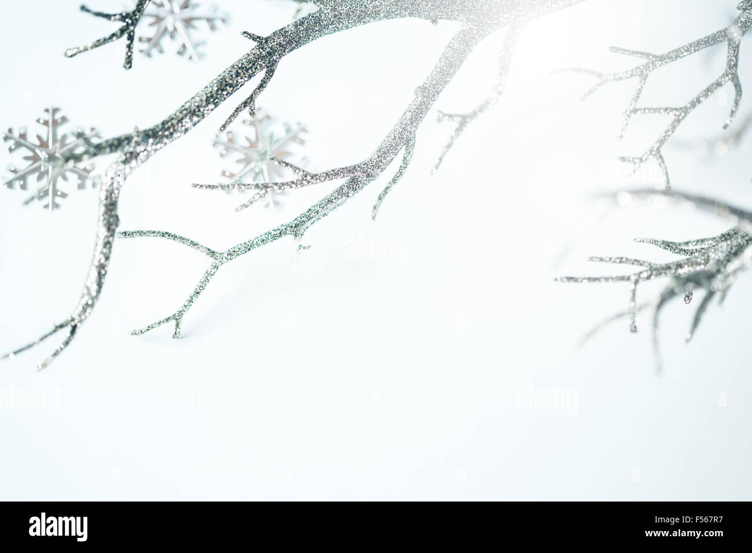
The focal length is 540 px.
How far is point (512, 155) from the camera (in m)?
0.235
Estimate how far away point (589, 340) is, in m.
0.205
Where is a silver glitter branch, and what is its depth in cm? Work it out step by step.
Location: (343, 190)
Edges: (133, 331), (485, 33)
Size in the image = √((485 - 133)² + (331 - 33)²) = 461 px
Real size ≈ 15.7 cm
Depth = focal length · real size / size in the image = 540 · 15.7 / 461 = 18.4 cm
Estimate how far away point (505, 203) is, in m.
0.230
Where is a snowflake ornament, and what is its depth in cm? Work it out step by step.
Location: (262, 152)
Edges: (222, 172), (307, 131)
Size in the image = √((307 - 222)² + (172 - 131)²) = 94 px
Real size ≈ 4.1 cm
Depth = focal length · real size / size in the image = 540 · 4.1 / 94 = 23.6 cm
